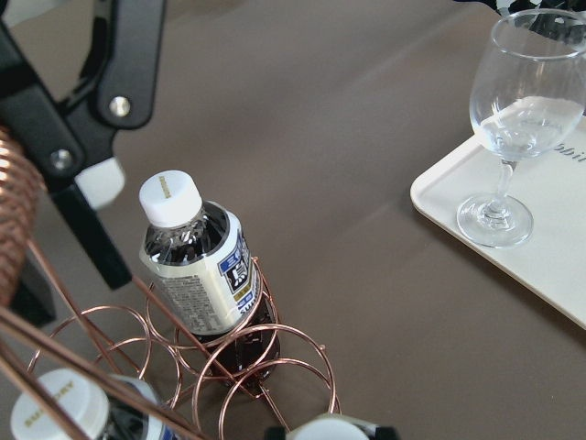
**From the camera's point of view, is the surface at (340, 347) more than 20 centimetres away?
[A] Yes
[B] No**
[A] Yes

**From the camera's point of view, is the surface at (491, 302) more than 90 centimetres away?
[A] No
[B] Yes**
[A] No

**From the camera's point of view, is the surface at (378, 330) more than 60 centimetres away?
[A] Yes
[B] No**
[B] No

